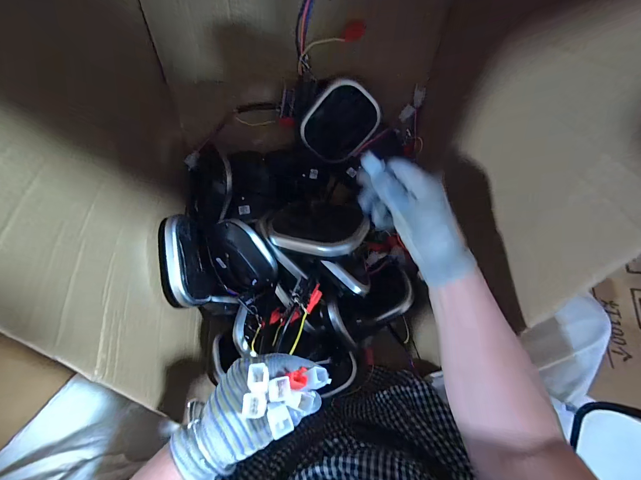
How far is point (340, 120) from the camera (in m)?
0.491
